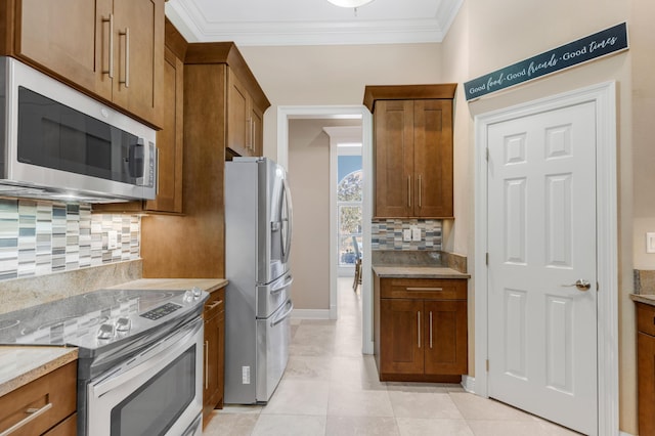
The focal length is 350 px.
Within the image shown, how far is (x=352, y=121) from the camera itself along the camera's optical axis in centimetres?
473

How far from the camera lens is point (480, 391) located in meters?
2.71

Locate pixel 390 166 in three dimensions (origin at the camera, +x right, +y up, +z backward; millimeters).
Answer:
(576, 473, -3248)

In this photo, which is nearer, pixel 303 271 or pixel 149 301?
pixel 149 301

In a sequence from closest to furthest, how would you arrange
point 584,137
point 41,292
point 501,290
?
point 41,292
point 584,137
point 501,290

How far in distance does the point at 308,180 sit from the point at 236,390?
3.00m

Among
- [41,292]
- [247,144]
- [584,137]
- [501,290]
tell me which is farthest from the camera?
[247,144]

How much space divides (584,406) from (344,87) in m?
3.27

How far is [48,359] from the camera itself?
1.01m

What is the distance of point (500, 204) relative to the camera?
2.63 meters

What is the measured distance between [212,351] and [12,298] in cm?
109

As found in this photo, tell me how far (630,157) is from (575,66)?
66cm

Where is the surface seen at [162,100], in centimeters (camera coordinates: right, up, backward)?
(-91, 65, -196)

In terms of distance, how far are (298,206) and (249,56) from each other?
6.46ft

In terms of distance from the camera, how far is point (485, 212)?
272 cm

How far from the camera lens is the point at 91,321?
4.51 ft

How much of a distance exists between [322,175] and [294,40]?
5.82ft

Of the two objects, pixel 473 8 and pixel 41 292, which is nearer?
pixel 41 292

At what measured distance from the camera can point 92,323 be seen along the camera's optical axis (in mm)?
1349

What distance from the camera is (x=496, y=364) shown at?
8.68 ft

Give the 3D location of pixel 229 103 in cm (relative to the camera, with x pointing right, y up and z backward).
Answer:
(-72, 84, -261)

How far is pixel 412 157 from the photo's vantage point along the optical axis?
10.6 ft

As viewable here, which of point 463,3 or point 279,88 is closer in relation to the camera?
point 463,3
